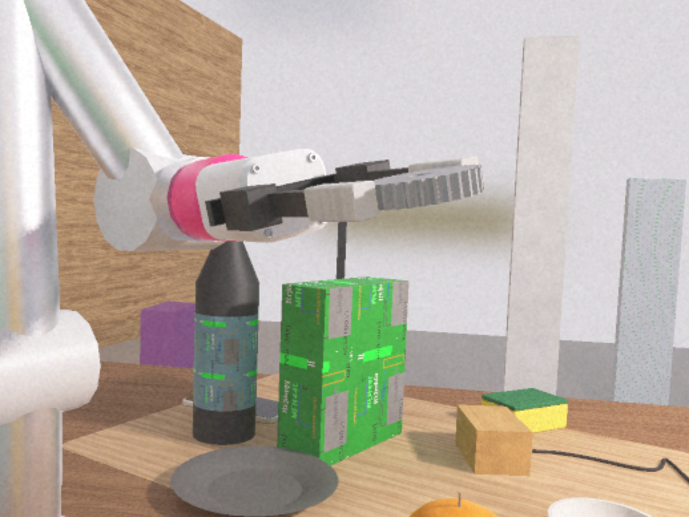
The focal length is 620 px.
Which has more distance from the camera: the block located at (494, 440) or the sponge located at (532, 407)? The sponge
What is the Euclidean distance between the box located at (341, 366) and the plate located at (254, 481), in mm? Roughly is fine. 148 millimeters
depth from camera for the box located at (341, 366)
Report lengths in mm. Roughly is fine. 668 millimeters
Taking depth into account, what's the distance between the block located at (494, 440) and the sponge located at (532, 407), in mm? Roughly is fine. 161 millimeters
